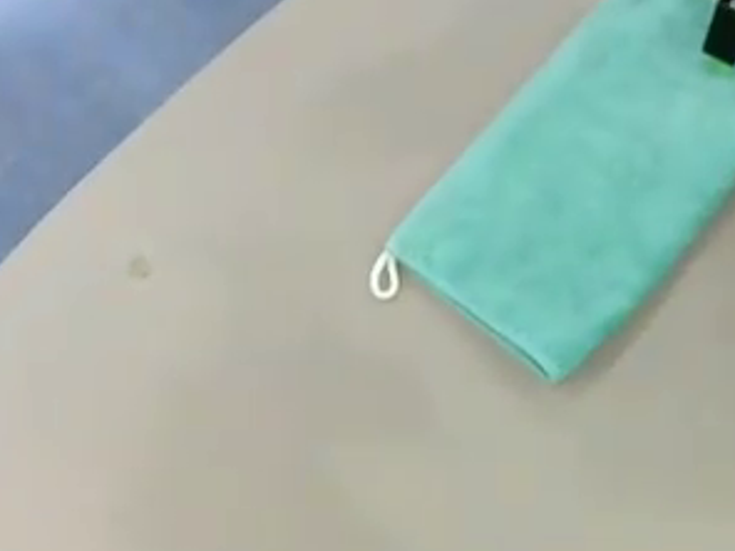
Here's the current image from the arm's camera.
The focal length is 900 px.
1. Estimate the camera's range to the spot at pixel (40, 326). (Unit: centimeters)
70.5
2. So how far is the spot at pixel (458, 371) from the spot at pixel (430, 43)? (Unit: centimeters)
27.3
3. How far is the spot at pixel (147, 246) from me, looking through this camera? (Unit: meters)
0.708
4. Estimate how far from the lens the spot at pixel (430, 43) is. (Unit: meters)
0.720
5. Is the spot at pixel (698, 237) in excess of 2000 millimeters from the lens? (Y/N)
N
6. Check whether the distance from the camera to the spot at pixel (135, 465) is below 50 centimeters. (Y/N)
N
